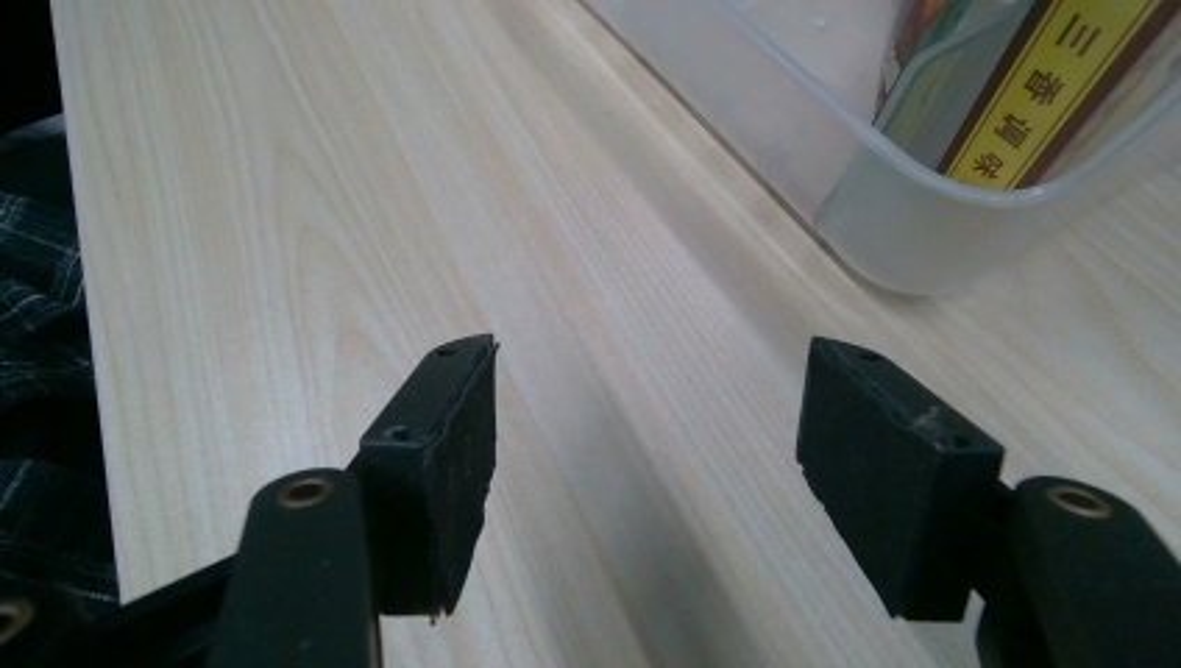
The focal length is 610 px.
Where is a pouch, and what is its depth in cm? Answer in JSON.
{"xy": [1073, 84], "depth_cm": 12.3}
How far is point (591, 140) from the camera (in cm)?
20.0
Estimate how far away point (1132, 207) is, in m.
0.17
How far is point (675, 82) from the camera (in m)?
0.20
